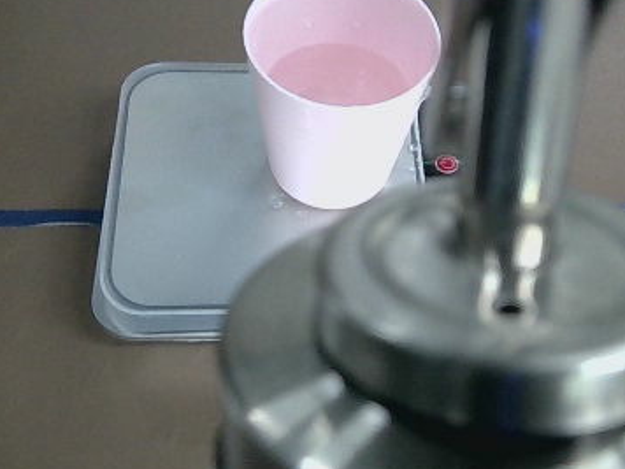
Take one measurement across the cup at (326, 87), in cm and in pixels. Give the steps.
Actual span ≈ 7.0 cm
Edge pixels: (256, 102), (433, 66)
Span in pixels = √((433 − 256)² + (102 − 66)²) = 181 px
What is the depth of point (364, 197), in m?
0.368
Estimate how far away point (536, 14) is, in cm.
13.1
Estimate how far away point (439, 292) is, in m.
0.148
